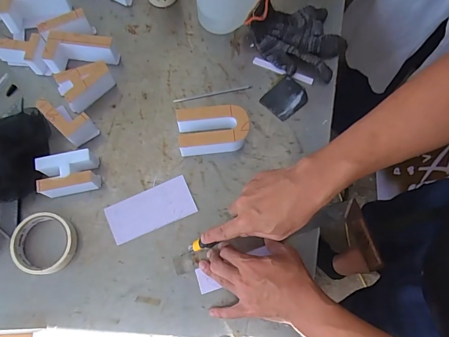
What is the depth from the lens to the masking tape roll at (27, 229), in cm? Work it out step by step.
Opposite edges: (9, 243), (77, 243)
True size parallel to the image plane ≈ 10.2 cm
Apparent size = 77 - 9 = 68 px
Focal length ≈ 340 px
Depth = focal length * true size / apparent size = 340 * 10.2 / 68 = 51.0 cm
